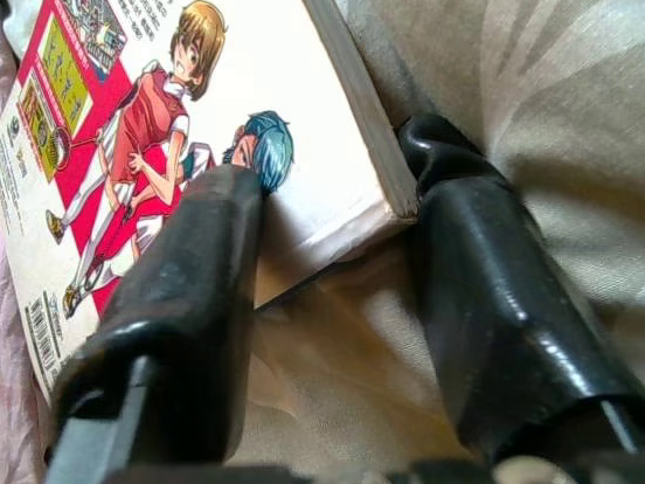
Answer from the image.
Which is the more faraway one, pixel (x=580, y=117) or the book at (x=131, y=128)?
the book at (x=131, y=128)
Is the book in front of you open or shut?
It's shut.
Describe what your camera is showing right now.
My two black gripper fingers are over a thick paperback with cartoon characters on its cover, which lies on crumpled beige fabric.
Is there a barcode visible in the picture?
Yes, there is.
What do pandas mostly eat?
Bamboo.
